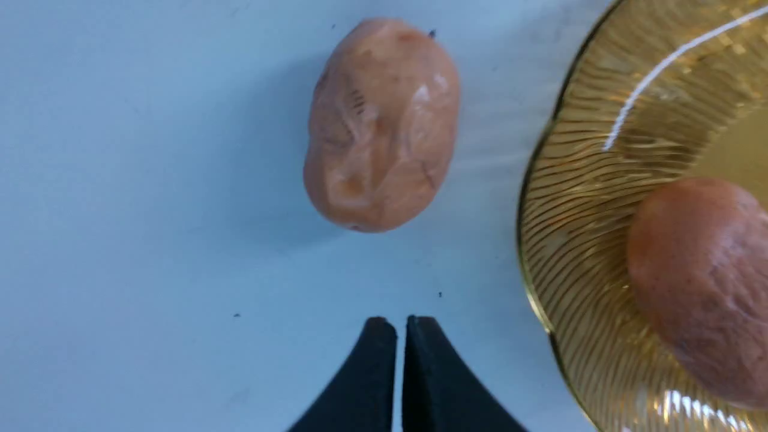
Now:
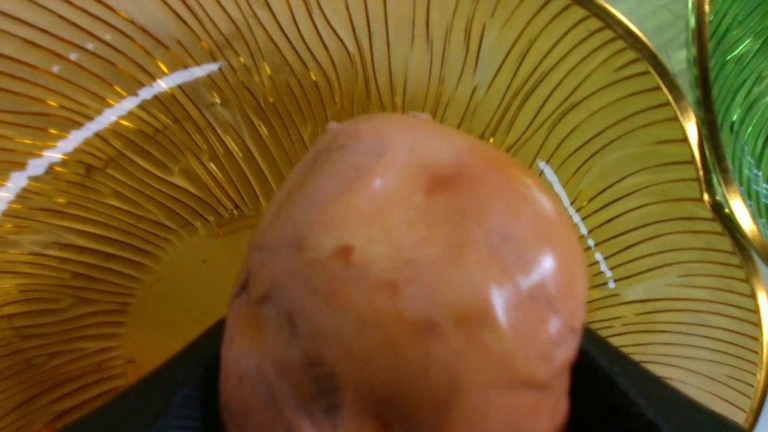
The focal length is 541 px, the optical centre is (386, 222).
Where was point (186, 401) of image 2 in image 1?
on the gripper
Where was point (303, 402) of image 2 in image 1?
moved
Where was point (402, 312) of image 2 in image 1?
moved
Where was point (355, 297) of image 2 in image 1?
moved
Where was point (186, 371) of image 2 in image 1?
on the gripper
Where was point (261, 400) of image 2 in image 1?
moved
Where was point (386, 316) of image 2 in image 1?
moved
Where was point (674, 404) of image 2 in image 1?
on the gripper
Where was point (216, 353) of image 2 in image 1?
on the gripper
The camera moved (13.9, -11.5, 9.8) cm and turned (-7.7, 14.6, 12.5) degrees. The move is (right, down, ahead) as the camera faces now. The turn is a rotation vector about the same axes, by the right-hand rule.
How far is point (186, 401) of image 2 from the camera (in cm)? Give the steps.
Same point in image 1: it moves with the camera, so can't triangulate
Estimated depth ≈ 8.4 cm
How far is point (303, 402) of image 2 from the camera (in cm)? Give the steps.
Same point in image 1: it moved, so can't triangulate
Estimated depth ≈ 8.0 cm
